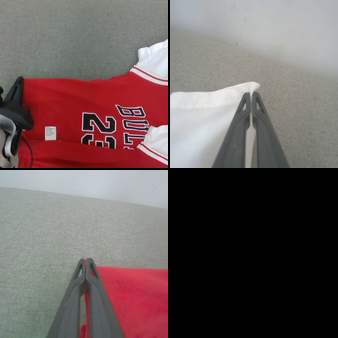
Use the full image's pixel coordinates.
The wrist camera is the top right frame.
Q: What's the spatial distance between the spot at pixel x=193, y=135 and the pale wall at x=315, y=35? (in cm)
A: 35.8
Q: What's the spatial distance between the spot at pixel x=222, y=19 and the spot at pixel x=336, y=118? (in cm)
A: 39.7
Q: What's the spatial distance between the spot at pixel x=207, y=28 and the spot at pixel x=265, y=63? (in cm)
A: 29.3
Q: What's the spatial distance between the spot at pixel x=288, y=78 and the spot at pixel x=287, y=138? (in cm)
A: 11.5
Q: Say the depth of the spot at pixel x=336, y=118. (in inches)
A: 7.1
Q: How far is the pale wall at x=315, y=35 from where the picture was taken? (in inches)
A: 12.4
